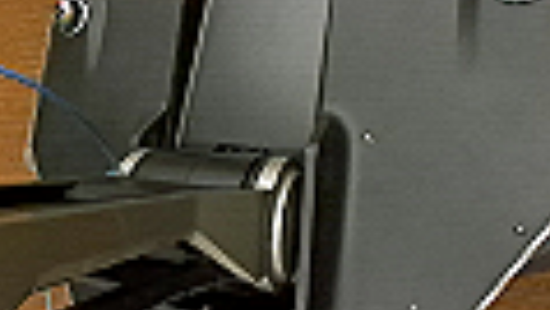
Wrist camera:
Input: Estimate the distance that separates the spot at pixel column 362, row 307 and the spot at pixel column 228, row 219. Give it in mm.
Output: about 166 mm
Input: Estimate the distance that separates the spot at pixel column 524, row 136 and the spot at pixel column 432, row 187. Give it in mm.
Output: about 90 mm
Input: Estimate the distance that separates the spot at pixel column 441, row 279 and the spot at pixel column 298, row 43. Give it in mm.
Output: about 293 mm
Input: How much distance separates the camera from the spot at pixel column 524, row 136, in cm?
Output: about 36.8 cm
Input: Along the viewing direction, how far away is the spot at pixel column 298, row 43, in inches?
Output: about 19.2 in
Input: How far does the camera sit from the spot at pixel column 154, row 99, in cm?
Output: about 50.4 cm
